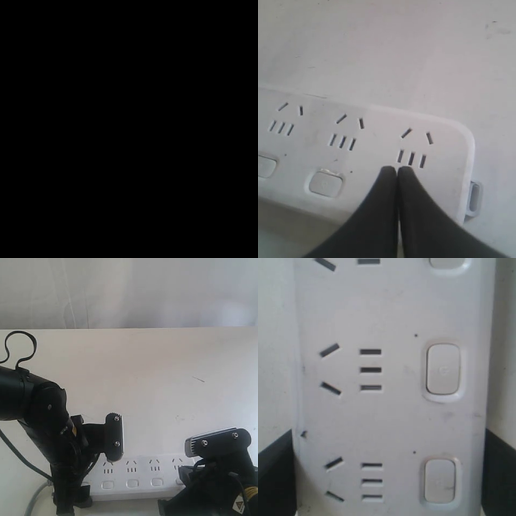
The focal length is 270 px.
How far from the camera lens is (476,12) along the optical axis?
0.24 metres

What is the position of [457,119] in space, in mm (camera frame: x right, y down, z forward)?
(49, -7, 187)

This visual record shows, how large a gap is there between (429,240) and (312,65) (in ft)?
0.63

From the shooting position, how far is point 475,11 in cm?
23.7

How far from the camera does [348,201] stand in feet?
0.43

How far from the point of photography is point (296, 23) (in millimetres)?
254

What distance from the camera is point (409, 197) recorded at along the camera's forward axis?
0.306 ft

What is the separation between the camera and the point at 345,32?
0.24m

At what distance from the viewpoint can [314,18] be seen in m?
0.26

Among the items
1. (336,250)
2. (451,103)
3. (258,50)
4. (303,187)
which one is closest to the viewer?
(336,250)

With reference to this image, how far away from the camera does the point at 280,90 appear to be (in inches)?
6.57

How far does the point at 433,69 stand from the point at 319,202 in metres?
0.13

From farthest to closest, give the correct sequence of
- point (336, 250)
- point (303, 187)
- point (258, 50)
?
point (258, 50) > point (303, 187) > point (336, 250)

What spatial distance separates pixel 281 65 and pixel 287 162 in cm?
11.8

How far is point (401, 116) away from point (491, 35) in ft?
0.42

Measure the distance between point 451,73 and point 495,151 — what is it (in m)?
0.07

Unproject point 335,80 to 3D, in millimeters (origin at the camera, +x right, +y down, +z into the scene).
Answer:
(-41, -38, 216)

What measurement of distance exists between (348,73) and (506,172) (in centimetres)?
13.6

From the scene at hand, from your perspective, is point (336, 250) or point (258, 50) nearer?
point (336, 250)

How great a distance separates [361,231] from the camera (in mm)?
73

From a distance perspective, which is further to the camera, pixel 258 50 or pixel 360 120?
pixel 258 50

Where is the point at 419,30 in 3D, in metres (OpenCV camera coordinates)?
(0.028, -0.085, 0.233)

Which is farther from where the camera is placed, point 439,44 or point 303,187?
point 439,44
